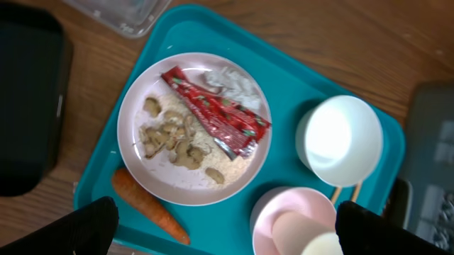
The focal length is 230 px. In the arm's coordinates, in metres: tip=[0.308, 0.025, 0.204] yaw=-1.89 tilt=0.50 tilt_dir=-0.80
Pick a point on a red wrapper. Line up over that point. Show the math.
Red wrapper: pixel (237, 127)
Where the gripper would land: (189, 154)
Error right in the picture: about 0.050 m
Error up in the picture: about 0.032 m
Picture right, in the arm's axes = (cos(yaw), sin(yaw)) = (cos(-1.89), sin(-1.89)) = (-0.314, -0.949)
Picture up, in the arm's axes = (-sin(yaw), cos(yaw)) = (0.949, -0.314)
Move = error right * picture right + error up * picture up = 0.050 * (-0.314, -0.949) + 0.032 * (0.949, -0.314) = (0.015, -0.057) m
Goal = tip + move = (0.308, 0.025) + (0.015, -0.057) = (0.323, -0.032) m
Distance to move = sqrt(0.015^2 + (-0.057)^2) = 0.059 m
Already lined up (within 0.02 m)? 0.059 >= 0.02, so no
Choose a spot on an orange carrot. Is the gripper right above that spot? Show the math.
Orange carrot: pixel (131, 192)
Where the gripper would land: (189, 154)
Error right in the picture: about -0.065 m
Error up in the picture: about -0.040 m
Picture right, in the arm's axes = (cos(yaw), sin(yaw)) = (cos(-1.89), sin(-1.89)) = (-0.314, -0.949)
Picture up, in the arm's axes = (-sin(yaw), cos(yaw)) = (0.949, -0.314)
Move = error right * picture right + error up * picture up = -0.065 * (-0.314, -0.949) + (-0.040) * (0.949, -0.314) = (-0.018, 0.074) m
Goal = tip + move = (0.308, 0.025) + (-0.018, 0.074) = (0.290, 0.099) m
Distance to move = sqrt((-0.018)^2 + 0.074^2) = 0.076 m
Lined up (within 0.02 m)? 0.076 >= 0.02, so no
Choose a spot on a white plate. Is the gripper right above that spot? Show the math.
White plate: pixel (179, 185)
Where the gripper would land: (189, 154)
Error right in the picture: about -0.011 m
Error up in the picture: about -0.042 m
Picture right, in the arm's axes = (cos(yaw), sin(yaw)) = (cos(-1.89), sin(-1.89)) = (-0.314, -0.949)
Picture up, in the arm's axes = (-sin(yaw), cos(yaw)) = (0.949, -0.314)
Move = error right * picture right + error up * picture up = -0.011 * (-0.314, -0.949) + (-0.042) * (0.949, -0.314) = (-0.036, 0.024) m
Goal = tip + move = (0.308, 0.025) + (-0.036, 0.024) = (0.272, 0.049) m
Distance to move = sqrt((-0.036)^2 + 0.024^2) = 0.043 m
Lined up (within 0.02 m)? 0.043 >= 0.02, so no
